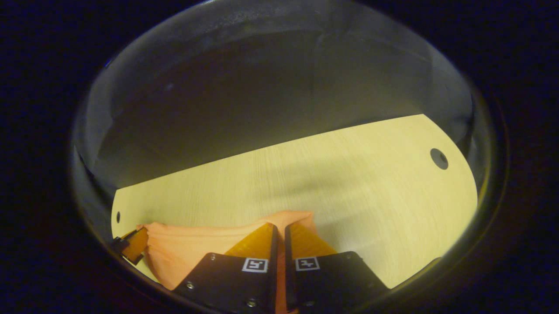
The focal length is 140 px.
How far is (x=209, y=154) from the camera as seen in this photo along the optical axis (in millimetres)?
244

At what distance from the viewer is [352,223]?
14.0 cm

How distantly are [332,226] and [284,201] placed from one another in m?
0.075

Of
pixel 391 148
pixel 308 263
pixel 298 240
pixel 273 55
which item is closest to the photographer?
pixel 308 263

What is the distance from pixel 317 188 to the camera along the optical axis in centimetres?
18.9

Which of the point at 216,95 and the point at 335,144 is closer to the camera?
the point at 216,95

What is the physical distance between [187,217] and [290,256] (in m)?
0.210

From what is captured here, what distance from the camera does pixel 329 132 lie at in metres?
0.263

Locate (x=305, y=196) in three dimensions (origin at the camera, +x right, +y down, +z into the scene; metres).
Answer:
(0.035, 0.056, 0.184)

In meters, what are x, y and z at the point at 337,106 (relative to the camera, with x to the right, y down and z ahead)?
(0.095, -0.101, 0.202)

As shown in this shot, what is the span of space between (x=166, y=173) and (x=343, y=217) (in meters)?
0.384

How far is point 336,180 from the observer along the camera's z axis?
19.0cm

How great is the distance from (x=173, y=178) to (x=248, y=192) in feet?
0.729

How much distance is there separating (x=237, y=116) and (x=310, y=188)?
15.8 cm

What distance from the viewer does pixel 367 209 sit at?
5.78 inches

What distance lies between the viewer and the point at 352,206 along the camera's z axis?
0.157 metres

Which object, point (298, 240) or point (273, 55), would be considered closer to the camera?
point (298, 240)

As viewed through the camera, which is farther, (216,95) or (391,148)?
(391,148)

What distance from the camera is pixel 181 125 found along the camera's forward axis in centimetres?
17.7

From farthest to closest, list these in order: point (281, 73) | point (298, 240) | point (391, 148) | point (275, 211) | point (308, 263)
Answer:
point (391, 148)
point (275, 211)
point (281, 73)
point (298, 240)
point (308, 263)

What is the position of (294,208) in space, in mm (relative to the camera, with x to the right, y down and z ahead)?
(19, 72, 175)

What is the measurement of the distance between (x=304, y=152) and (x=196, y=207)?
0.221 meters

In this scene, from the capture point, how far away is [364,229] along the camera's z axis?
129 millimetres
